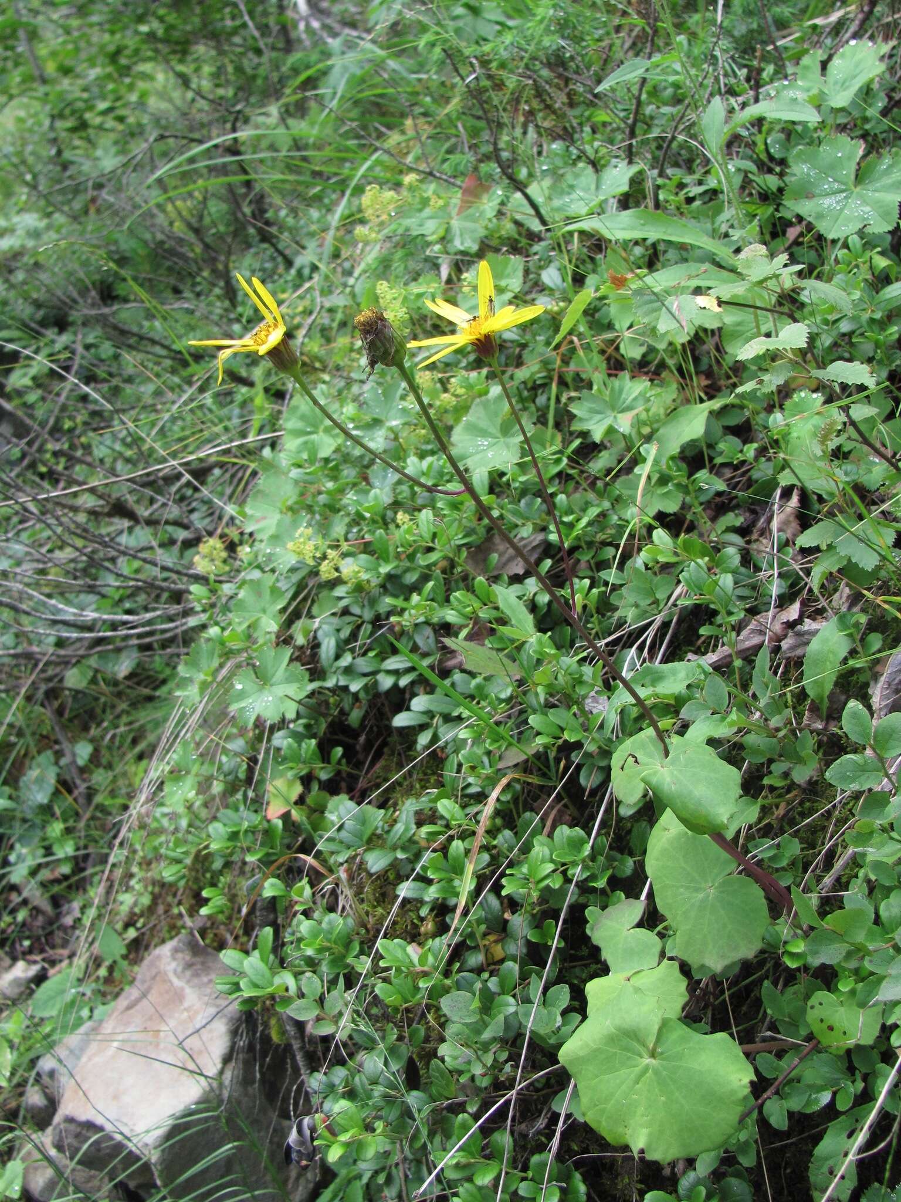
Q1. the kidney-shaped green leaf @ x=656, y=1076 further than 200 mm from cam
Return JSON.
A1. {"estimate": true}

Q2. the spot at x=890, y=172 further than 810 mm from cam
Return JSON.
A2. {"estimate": false}

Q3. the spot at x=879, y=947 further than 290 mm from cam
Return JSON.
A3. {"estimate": true}

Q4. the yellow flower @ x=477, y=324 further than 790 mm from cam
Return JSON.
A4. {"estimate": false}

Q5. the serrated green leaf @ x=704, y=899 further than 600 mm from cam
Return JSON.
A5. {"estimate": false}

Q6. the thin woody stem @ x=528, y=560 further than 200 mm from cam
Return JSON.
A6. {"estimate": true}

